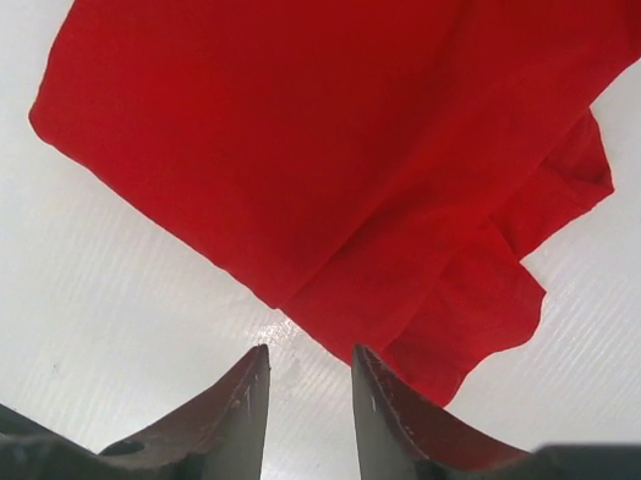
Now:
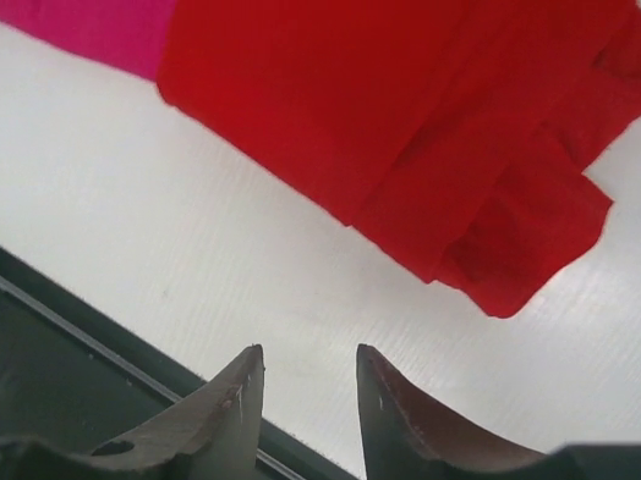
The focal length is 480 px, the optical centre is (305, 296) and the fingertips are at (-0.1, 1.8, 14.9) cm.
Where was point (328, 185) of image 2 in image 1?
[256, 269]
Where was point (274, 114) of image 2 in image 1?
[195, 190]
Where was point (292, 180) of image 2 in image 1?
[215, 257]
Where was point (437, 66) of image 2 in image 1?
[386, 159]
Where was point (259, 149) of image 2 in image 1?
[175, 225]
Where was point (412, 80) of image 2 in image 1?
[358, 170]
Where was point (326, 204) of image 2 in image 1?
[252, 287]
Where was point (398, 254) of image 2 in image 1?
[332, 346]
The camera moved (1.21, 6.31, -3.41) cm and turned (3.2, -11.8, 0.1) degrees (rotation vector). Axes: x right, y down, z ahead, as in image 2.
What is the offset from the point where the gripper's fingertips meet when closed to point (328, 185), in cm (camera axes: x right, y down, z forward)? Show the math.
Match in image 1: (256, 269)
Lens distortion: small
Without the rotation = (256, 269) rotated by (-3.2, 11.8, -0.1) degrees = (355, 296)
Shift in y = 296 - 185 = 111 px
Pixels from centre = 296 - 296 = 0 px
Depth = (focal length * move down - pixels from centre * move ahead) / shift = (480 * 6.31 - 0 * (-3.41)) / 111 = (3028.8 - 0) / 111 = 3028.8 / 111 = 27.3 cm
Right of the camera = (x - centre x) * depth / focal length = (328 - 305) * 27.3 / 480 = 1.3 cm
Down from the camera = (y - centre y) * depth / focal length = (185 - 296) * 27.3 / 480 = -6.3 cm
Offset = (right, down, depth) - fingertips = (1.3, -6.3, 27.3) - (-0.1, 1.8, 14.9) = (1.4, -8.1, 12.4) cm
Between the fingers? no
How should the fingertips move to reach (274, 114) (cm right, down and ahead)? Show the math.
Match in image 1: (195, 190)
Lens distortion: small
Without the rotation = (195, 190) rotated by (-3.2, 11.8, -0.1) degrees = (296, 220)
Shift in y = 220 - 114 = 106 px
Pixels from centre = 220 - 296 = -76 px
Depth = (focal length * move down - pixels from centre * move ahead) / shift = (480 * 6.31 - (-76) * (-3.41)) / 106 = (3028.8 - 259.16) / 106 = 2769.64 / 106 = 26.1 cm
Right of the camera = (x - centre x) * depth / focal length = (274 - 305) * 26.1 / 480 = -1.7 cm
Down from the camera = (y - centre y) * depth / focal length = (114 - 296) * 26.1 / 480 = -9.9 cm
Offset = (right, down, depth) - fingertips = (-1.7, -9.9, 26.1) - (-0.1, 1.8, 14.9) = (-1.6, -11.7, 11.2) cm
Between the fingers? no
